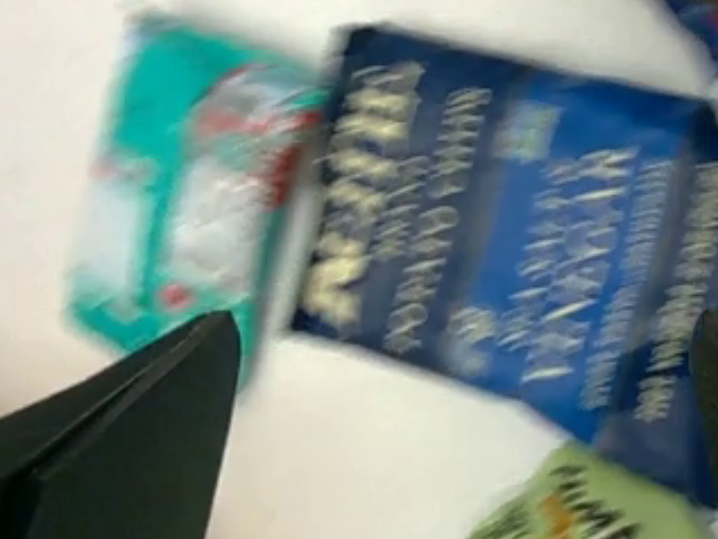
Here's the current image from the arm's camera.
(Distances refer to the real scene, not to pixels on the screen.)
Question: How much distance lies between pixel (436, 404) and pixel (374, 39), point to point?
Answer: 15.8 cm

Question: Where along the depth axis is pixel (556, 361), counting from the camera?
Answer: 32.0 cm

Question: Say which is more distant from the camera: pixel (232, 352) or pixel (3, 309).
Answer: pixel (3, 309)

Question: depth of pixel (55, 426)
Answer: 10.0 cm

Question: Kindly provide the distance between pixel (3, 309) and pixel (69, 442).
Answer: 51.7 cm

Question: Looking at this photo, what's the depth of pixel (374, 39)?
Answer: 37.9 cm

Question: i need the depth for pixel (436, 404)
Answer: 38.5 cm

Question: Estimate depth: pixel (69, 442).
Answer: 9.5 cm

